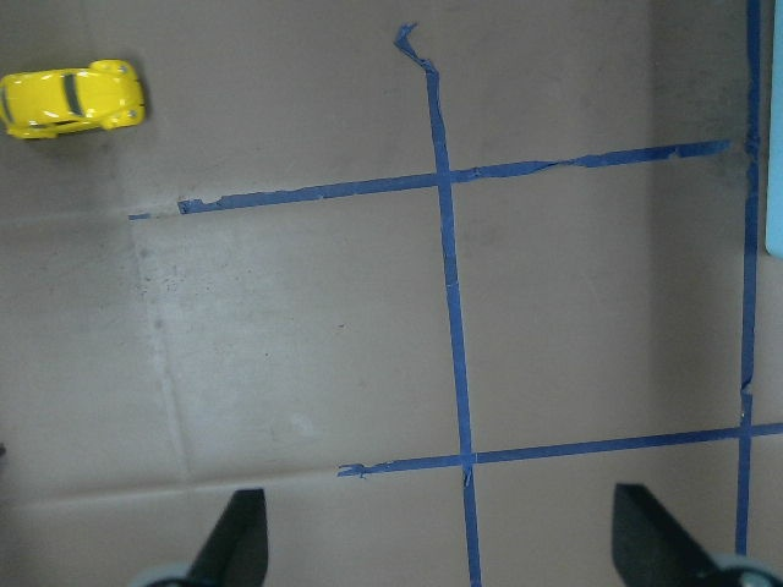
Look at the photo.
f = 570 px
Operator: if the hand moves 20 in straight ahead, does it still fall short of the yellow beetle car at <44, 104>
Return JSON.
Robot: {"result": false}
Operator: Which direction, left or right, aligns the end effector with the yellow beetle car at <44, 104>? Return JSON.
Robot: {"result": "left"}
